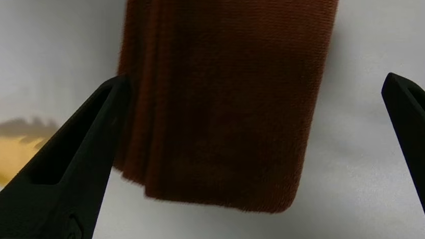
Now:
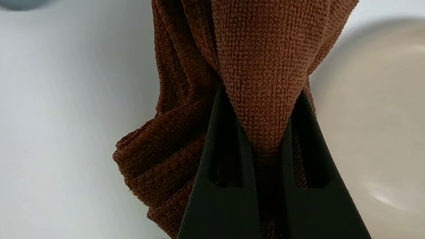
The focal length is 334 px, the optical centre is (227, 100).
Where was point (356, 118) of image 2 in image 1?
out of view
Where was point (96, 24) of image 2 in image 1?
out of view
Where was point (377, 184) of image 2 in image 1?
out of view
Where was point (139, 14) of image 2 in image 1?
out of view
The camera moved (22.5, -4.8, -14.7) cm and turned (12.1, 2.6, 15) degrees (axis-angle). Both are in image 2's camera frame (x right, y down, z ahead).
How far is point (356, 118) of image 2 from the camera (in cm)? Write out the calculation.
In image 1: out of view, so can't triangulate
Depth ≈ 31.1 cm
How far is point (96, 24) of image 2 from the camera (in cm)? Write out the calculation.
In image 1: out of view, so can't triangulate
Depth ≈ 34.8 cm
